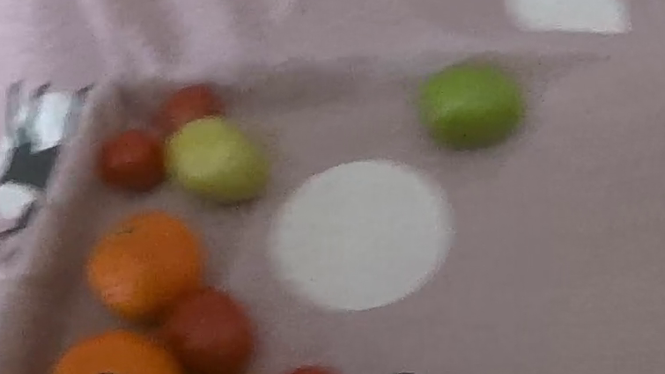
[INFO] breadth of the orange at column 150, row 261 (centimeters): 4.1
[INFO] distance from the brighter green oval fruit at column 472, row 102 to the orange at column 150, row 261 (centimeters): 13.8
